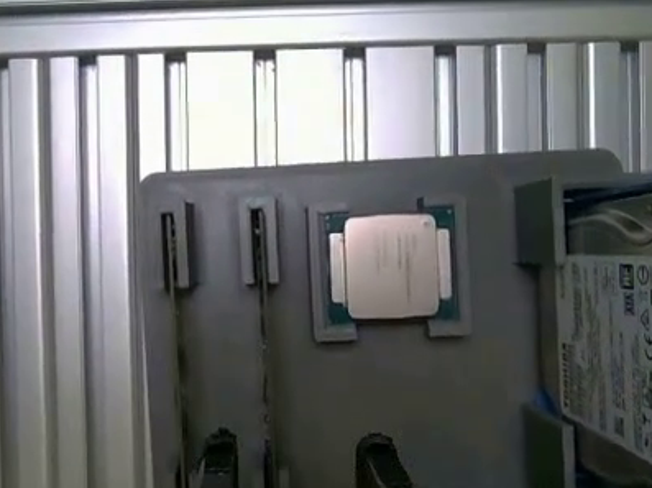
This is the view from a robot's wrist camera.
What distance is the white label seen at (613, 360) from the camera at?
20.6 cm.
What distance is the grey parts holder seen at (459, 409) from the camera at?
27.3 cm.
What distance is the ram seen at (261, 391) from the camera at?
27.6 cm.
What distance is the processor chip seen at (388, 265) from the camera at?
26.0 cm.
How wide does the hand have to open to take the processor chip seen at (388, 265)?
3.9 cm.
